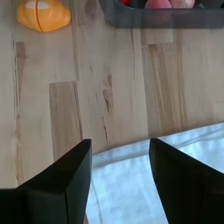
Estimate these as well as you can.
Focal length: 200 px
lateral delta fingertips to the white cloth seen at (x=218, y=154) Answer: 0.133 metres to the right
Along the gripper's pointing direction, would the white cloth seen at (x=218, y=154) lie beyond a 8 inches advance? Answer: No
